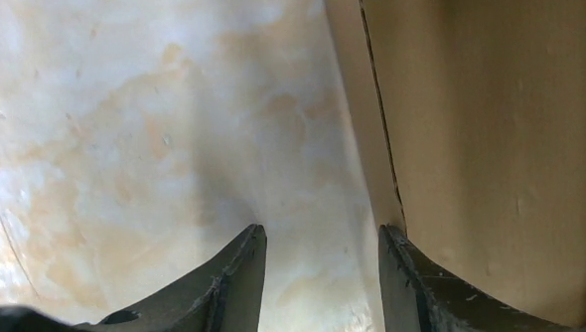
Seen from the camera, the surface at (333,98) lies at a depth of 14.8 cm.
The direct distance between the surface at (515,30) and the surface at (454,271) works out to 10.2 cm.
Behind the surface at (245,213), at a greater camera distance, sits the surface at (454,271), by 3.1 cm.
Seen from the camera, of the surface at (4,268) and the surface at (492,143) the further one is the surface at (492,143).
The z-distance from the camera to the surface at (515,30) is 16.1 cm.
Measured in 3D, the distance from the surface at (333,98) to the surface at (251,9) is 3.9 cm.
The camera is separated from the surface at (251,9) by 13.4 cm.
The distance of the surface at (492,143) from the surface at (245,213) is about 10.3 cm.
